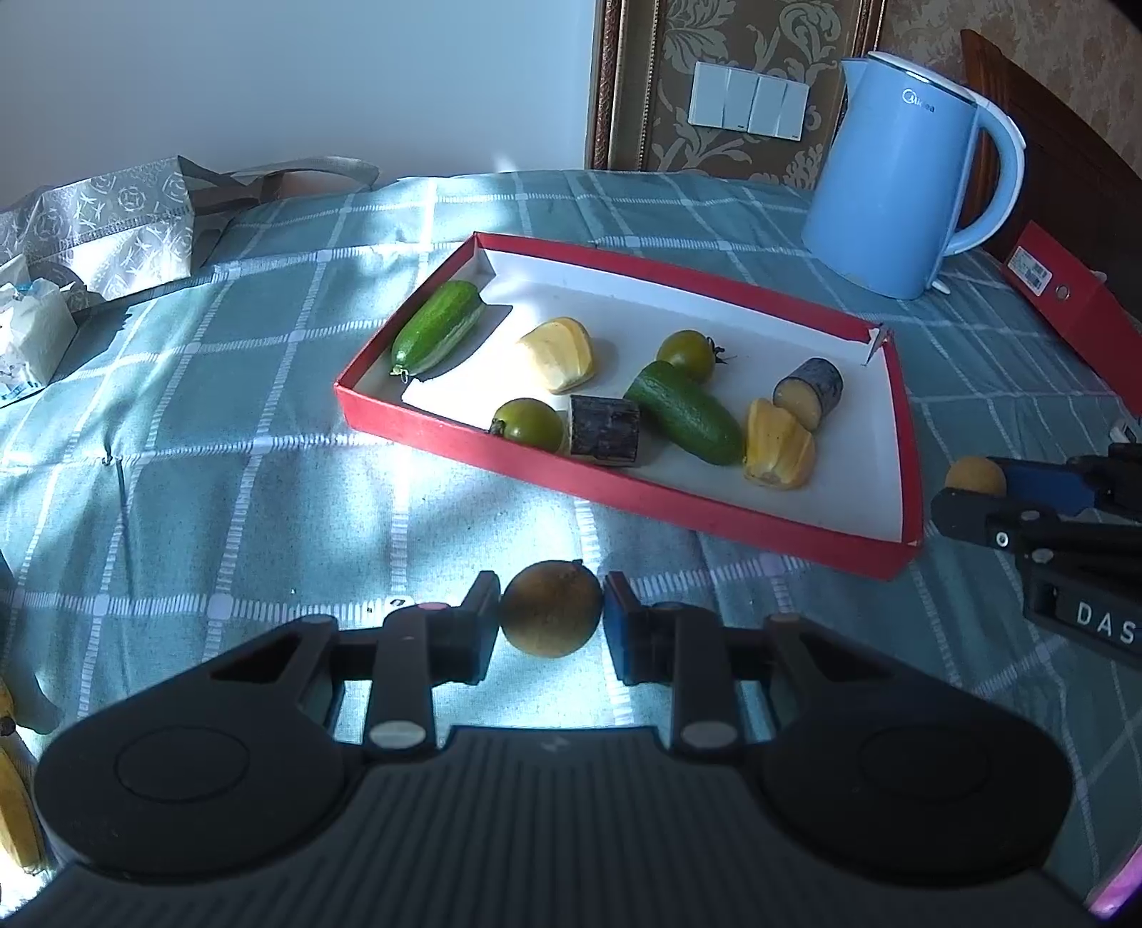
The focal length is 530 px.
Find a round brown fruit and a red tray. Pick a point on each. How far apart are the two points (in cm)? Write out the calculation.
Round brown fruit: at (550, 607), depth ~ 13.6 cm
Red tray: at (901, 443), depth ~ 26.3 cm
Difference in the image plane ~ 20.9 cm
Depth difference = 26.3 - 13.6 = 12.7 cm
Straight-line distance = sqrt(difference in the image plane**2 + depth difference**2) = sqrt(20.9**2 + 12.7**2) = 24.5 cm
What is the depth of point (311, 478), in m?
0.263
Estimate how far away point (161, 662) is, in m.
0.186
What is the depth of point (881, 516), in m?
0.257
